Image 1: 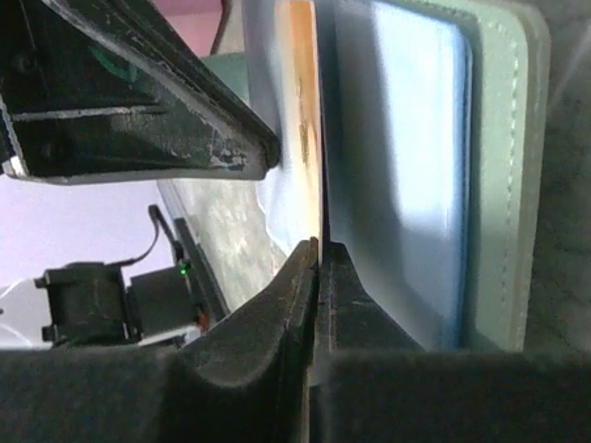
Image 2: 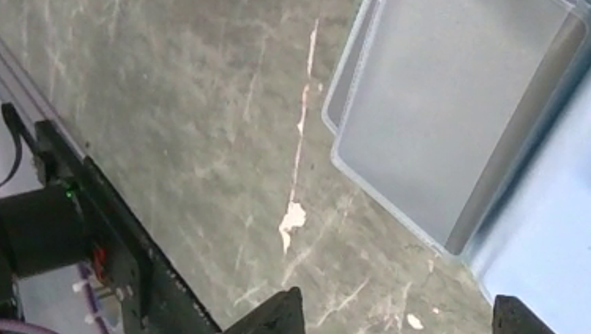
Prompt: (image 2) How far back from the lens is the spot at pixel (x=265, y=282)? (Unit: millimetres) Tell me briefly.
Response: From the lens, the spot at pixel (x=265, y=282) is about 354 mm away.

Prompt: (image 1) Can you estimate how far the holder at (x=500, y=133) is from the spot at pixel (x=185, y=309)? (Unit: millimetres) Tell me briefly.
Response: The Euclidean distance from the spot at pixel (x=185, y=309) to the holder at (x=500, y=133) measures 498 mm.

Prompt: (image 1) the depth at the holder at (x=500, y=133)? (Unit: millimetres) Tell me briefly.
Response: The holder at (x=500, y=133) has a depth from the camera of 91 mm.

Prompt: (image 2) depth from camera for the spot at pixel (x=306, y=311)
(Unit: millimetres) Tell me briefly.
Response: The spot at pixel (x=306, y=311) has a depth from the camera of 324 mm.

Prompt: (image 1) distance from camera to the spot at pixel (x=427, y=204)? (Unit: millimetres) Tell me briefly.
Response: The camera is separated from the spot at pixel (x=427, y=204) by 114 mm.

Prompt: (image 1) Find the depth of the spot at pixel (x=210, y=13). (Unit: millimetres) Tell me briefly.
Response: The spot at pixel (x=210, y=13) lies at roughly 269 mm from the camera.

